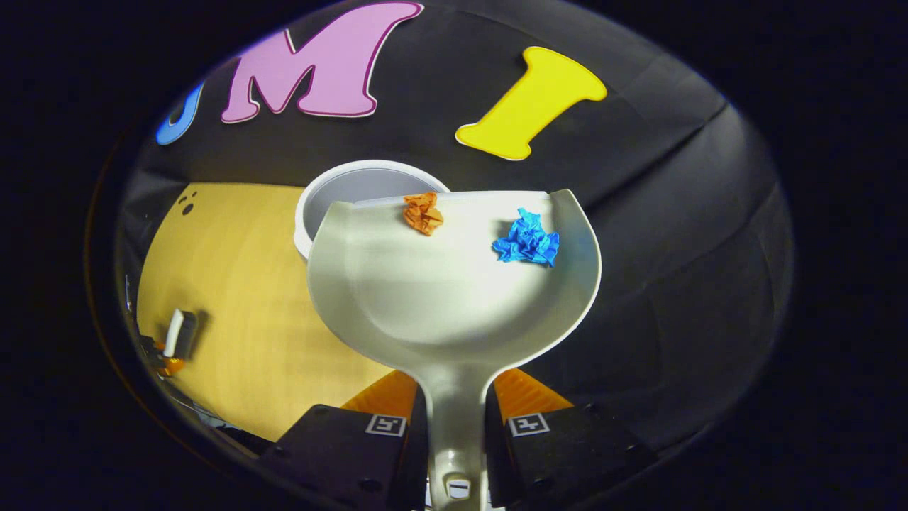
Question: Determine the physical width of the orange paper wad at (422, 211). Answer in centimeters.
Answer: It's about 2.9 cm across.

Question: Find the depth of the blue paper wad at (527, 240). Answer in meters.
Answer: Its depth is about 0.167 m.

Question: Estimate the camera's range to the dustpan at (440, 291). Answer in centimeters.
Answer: Estimated at 16.5 cm.

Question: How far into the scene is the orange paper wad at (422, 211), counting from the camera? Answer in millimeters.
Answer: About 177 mm.

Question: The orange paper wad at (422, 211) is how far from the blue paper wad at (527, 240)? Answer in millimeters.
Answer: About 87 mm.

